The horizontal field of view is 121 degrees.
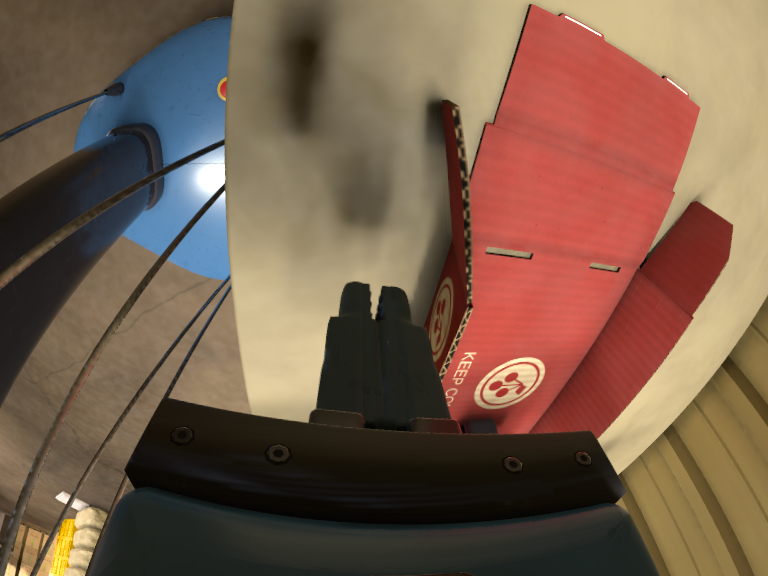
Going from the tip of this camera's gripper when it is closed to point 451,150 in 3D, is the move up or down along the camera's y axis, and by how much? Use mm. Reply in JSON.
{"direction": "up", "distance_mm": 68}

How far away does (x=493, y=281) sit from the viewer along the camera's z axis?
0.717 feet

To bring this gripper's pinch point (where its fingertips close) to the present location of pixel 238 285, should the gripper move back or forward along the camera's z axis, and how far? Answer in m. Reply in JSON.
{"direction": "forward", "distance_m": 0.044}

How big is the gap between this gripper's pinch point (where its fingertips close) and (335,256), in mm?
55

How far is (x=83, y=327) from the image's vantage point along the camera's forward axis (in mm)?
1082

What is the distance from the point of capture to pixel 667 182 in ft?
0.630

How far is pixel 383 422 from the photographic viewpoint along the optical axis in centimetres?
8.2

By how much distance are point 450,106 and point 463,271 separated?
67mm

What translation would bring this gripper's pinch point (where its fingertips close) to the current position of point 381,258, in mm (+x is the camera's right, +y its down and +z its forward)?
(4, -27, 48)

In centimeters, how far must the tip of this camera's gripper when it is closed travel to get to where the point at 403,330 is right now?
3.9

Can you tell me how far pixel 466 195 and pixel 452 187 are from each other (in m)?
0.035

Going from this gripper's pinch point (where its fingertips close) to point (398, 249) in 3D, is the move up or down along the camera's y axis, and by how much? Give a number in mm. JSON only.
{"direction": "up", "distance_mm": 32}

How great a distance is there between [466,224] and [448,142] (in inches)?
1.75

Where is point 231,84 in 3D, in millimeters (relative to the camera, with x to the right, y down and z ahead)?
(-68, -91, 135)

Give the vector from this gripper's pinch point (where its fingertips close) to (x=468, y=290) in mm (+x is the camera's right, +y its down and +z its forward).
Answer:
(40, -10, -9)

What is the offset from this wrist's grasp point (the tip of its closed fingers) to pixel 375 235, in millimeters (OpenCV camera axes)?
(1, -39, 39)

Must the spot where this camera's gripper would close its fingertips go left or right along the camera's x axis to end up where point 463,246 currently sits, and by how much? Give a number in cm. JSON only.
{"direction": "right", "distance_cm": 3.7}

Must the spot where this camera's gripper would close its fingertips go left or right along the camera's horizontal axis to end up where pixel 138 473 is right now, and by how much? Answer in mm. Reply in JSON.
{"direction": "left", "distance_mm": 34}

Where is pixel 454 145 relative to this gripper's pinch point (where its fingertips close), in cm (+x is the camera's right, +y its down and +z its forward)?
(3.2, -6.5, -2.4)

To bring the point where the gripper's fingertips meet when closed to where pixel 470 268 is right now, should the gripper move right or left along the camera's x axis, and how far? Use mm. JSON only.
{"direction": "right", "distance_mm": 40}
